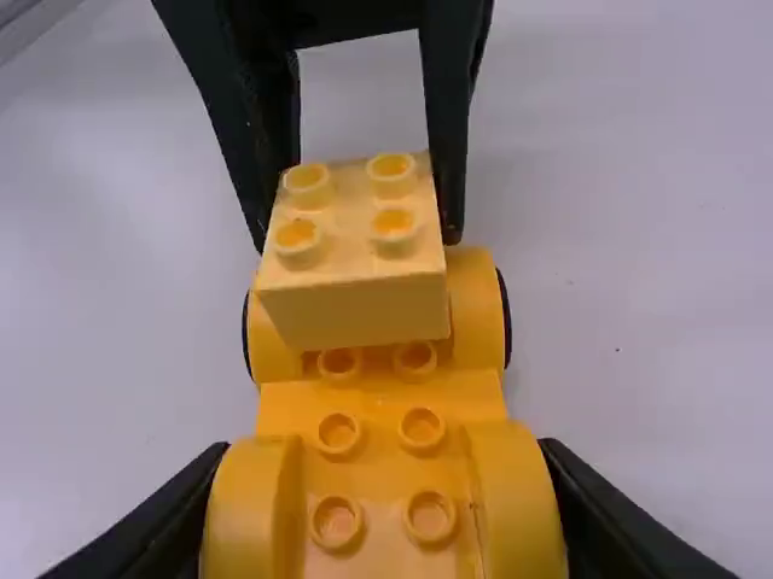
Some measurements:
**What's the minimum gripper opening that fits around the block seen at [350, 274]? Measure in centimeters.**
The physical width of the block seen at [350, 274] comes out to 3.2 cm.

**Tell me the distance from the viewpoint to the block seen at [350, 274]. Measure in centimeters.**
From the lens, the block seen at [350, 274] is about 8.0 cm away.

